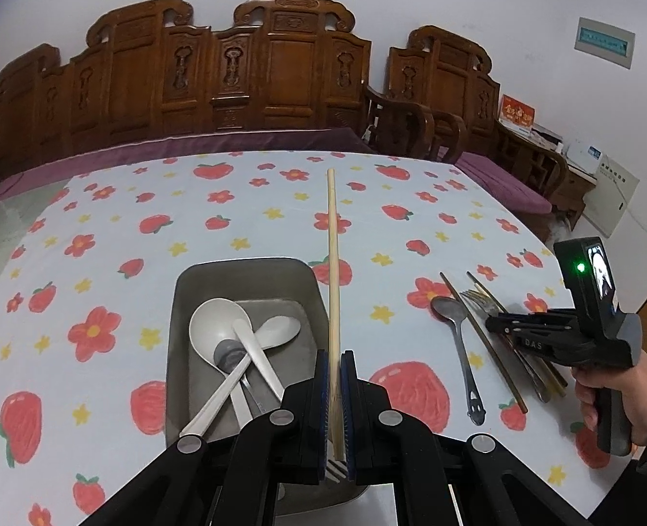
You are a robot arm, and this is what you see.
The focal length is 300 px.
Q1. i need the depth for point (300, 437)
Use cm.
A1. 7.0cm or so.

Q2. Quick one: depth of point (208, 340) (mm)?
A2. Approximately 234mm.

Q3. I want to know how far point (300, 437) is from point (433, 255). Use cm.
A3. ~37.7cm

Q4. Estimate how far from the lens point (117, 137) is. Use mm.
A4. 990mm or so.

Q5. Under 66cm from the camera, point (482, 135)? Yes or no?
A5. No.

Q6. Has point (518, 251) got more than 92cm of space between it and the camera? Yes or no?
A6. No.

